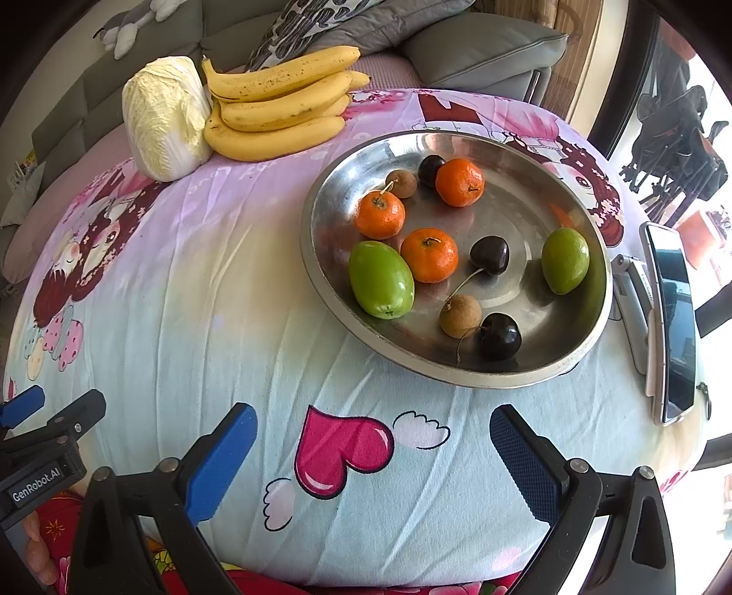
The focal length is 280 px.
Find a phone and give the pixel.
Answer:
(672,321)

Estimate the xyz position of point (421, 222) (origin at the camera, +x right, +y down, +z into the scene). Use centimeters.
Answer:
(4.1, -7.9, 21.3)

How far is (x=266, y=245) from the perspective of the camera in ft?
0.69

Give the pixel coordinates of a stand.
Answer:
(633, 297)

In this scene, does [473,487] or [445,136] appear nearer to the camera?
[473,487]

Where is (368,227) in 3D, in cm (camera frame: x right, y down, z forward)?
(-0.2, -6.6, 19.0)

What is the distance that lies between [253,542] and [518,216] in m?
0.32

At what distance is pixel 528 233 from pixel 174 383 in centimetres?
30.5

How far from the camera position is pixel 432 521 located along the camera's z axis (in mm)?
122

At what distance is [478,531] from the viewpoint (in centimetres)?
11.7

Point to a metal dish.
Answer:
(527,365)

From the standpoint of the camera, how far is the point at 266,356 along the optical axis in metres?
0.17

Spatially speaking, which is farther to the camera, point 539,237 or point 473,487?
point 539,237

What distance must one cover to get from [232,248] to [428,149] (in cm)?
20.2

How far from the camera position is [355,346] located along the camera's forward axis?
0.17 meters

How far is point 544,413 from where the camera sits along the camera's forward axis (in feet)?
0.47

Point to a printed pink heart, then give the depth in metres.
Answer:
(343,451), 0.142 metres

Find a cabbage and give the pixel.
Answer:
(165, 116)

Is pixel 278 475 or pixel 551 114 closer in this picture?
pixel 278 475

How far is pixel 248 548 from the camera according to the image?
0.12 meters

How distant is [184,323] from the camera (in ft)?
0.60

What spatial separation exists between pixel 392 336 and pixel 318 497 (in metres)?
0.10
